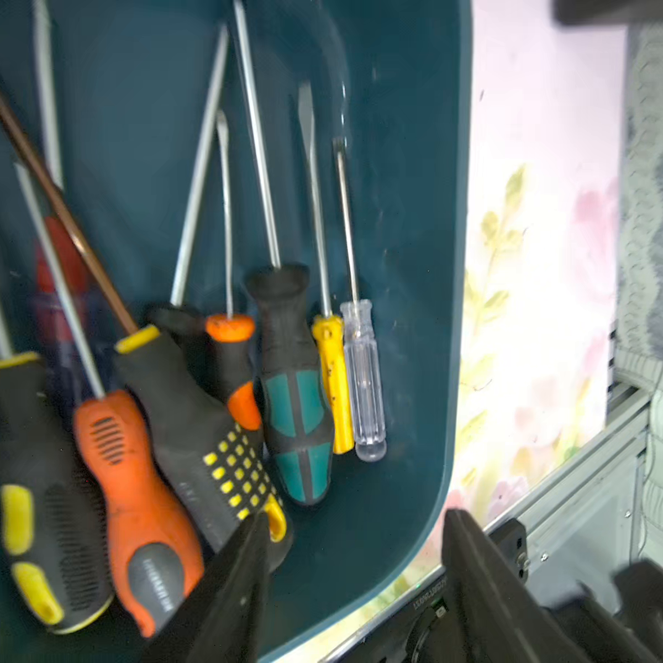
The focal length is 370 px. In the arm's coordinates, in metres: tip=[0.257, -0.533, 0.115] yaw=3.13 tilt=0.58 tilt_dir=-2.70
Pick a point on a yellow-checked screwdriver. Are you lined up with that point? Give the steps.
Yellow-checked screwdriver: at (206, 435)
Going straight down, the gripper lands at: (268, 412)
Error right in the picture ≈ -0.027 m
Error up in the picture ≈ 0.005 m, after correcting for the viewing angle (in raw pixels, the point is below the landing spot)
Picture right, in the arm's axes = (cos(yaw), sin(yaw)) = (cos(3.13), sin(3.13)) = (-1.000, 0.012)
Picture up, in the arm's axes = (-sin(yaw), cos(yaw)) = (-0.012, -1.000)
Move = error right * picture right + error up * picture up = -0.027 * (-1.000, 0.012) + 0.005 * (-0.012, -1.000) = (0.027, -0.005) m
Goal = tip + move = (0.257, -0.533) + (0.027, -0.005) = (0.284, -0.538) m
Length of the move = sqrt(0.027^2 + (-0.005)^2) = 0.027 m
Lined up (within 0.02 m)? 0.027 >= 0.02, so no
